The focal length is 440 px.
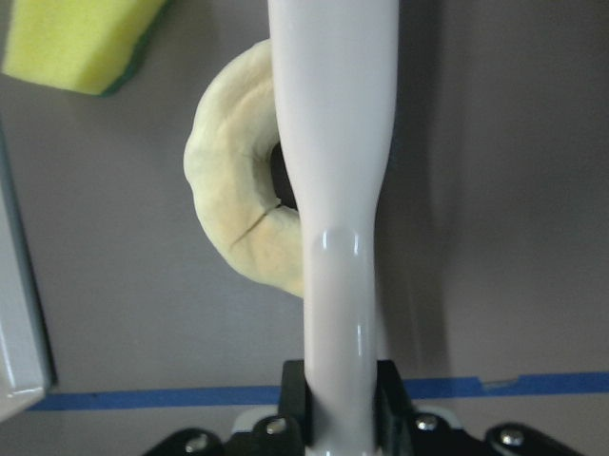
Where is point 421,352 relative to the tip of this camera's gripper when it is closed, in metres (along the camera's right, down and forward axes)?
(0.039, -0.003, 0.037)

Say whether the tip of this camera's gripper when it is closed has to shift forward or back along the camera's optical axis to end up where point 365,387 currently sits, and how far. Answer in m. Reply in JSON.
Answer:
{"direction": "back", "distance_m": 0.023}

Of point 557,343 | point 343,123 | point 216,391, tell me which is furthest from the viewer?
point 216,391

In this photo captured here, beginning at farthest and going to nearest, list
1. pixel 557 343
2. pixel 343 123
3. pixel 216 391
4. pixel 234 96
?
pixel 216 391, pixel 557 343, pixel 234 96, pixel 343 123

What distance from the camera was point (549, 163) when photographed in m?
0.175

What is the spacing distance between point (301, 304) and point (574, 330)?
116 mm

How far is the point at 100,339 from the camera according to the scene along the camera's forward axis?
22.5 cm

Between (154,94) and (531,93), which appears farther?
(154,94)

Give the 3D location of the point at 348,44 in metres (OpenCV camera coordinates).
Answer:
(0.013, -0.055, 0.130)

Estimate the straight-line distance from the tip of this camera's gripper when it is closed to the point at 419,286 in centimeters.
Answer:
5.9

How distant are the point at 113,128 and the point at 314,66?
0.116 m

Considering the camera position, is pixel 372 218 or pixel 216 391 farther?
pixel 216 391

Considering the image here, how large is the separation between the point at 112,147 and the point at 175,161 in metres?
0.031

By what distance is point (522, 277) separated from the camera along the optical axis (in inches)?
7.25

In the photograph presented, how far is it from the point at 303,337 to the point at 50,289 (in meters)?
0.131

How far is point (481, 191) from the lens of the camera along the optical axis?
18.1 centimetres

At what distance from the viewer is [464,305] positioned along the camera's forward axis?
0.190 m

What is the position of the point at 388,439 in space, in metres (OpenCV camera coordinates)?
(0.025, 0.064, 0.133)

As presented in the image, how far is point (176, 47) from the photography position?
0.625 feet

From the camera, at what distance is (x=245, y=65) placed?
163 millimetres

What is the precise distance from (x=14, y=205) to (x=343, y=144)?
177 millimetres

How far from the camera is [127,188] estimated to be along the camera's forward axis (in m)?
0.207

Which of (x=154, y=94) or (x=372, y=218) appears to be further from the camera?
(x=154, y=94)

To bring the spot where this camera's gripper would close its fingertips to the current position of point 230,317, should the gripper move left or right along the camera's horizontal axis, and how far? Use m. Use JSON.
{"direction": "left", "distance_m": 0.048}

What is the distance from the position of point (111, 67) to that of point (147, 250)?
0.270 feet

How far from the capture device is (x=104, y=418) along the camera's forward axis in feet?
0.767

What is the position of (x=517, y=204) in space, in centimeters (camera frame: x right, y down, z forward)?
(8.6, -1.0, 17.9)
